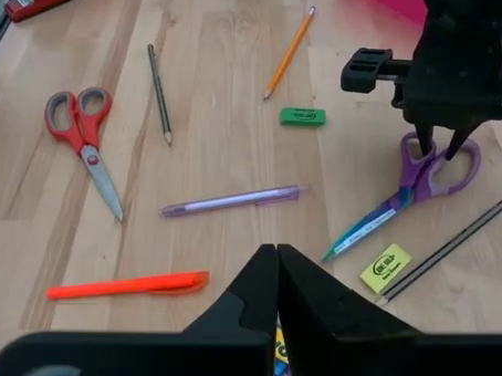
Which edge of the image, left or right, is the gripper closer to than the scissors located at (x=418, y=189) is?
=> Left.
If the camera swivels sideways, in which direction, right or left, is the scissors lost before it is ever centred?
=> Left.
